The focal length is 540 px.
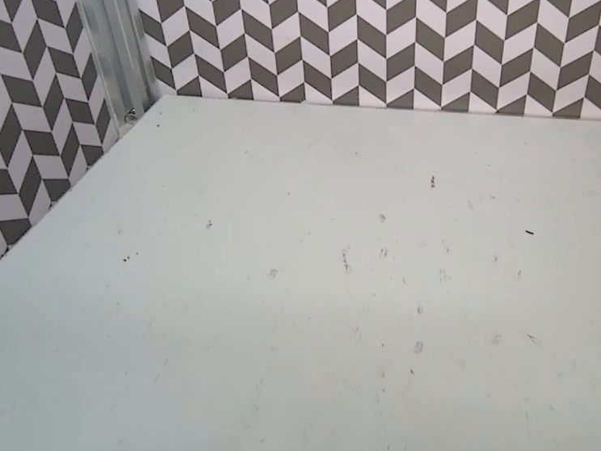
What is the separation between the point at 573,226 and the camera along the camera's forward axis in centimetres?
32.8

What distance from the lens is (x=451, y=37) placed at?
448 mm

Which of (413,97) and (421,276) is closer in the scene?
(421,276)

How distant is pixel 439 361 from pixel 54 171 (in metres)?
0.360

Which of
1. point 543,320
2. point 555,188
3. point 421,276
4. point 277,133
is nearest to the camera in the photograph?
point 543,320

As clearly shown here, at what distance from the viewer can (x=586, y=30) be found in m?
0.419

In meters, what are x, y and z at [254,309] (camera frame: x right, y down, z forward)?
(-0.022, 0.040, 0.296)

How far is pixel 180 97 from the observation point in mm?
532

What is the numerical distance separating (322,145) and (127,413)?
24.0 cm

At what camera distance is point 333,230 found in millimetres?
341

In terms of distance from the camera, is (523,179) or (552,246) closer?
(552,246)

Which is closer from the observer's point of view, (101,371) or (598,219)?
(101,371)

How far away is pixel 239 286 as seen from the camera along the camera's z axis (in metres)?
0.310

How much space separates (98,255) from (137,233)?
0.081 feet

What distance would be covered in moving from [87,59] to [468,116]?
0.346 meters

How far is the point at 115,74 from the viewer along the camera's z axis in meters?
0.514

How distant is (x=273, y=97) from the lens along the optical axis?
52.2cm

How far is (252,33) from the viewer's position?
1.596 feet

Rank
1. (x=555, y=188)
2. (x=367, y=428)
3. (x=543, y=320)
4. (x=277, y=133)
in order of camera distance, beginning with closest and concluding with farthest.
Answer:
(x=367, y=428) → (x=543, y=320) → (x=555, y=188) → (x=277, y=133)

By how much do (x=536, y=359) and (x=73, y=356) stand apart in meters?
0.223

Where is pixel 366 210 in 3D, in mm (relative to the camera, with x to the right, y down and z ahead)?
(46, -10, 356)

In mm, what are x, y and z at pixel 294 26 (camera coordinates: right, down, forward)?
(-3, -168, 473)

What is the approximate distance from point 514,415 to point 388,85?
321 mm
